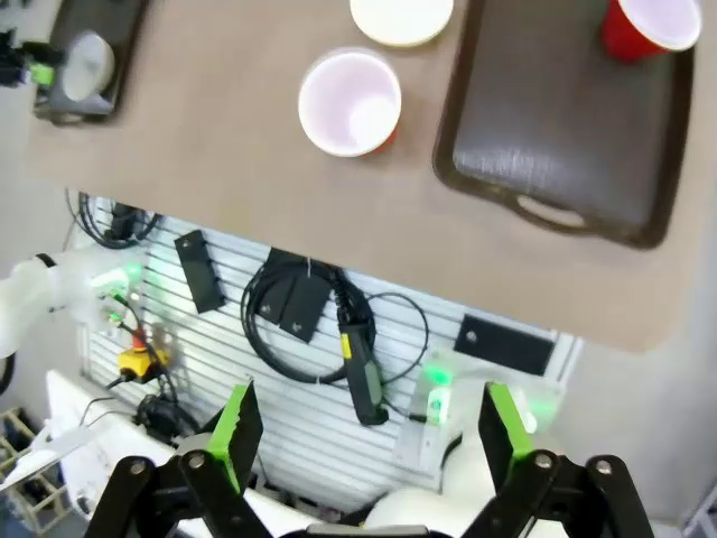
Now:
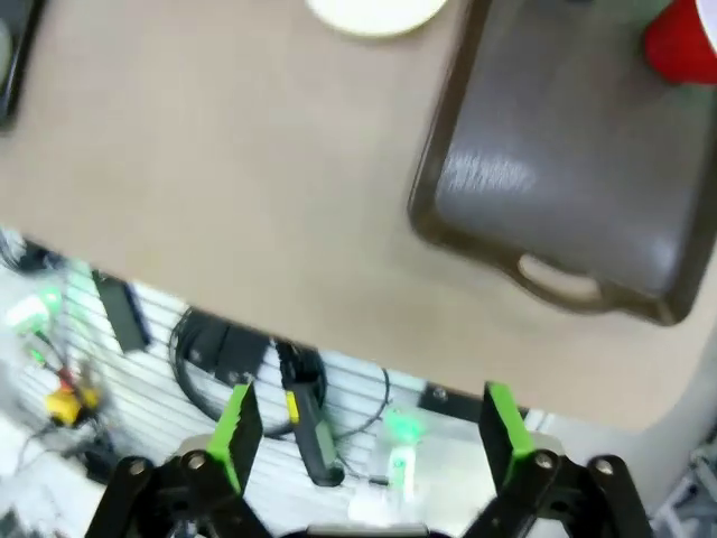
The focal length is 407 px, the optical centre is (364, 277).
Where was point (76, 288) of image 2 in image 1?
[159, 259]
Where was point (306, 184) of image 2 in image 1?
hidden
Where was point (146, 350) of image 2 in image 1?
[220, 310]
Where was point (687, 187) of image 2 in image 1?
[650, 141]
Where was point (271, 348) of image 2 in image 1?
[330, 301]
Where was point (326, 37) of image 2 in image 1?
[372, 48]
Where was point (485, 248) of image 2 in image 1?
[491, 188]
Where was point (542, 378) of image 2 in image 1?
[546, 297]
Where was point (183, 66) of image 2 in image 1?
[268, 69]
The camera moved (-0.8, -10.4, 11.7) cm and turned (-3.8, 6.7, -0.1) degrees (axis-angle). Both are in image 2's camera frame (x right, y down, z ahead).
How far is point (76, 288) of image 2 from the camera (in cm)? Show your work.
Same point in image 1: (159, 259)
Lens distortion: too large to triangulate
Depth by eye ≈ 57.2 cm
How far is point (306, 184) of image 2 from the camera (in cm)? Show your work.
Same point in image 1: hidden, so can't triangulate
Depth by eye ≈ 33.6 cm
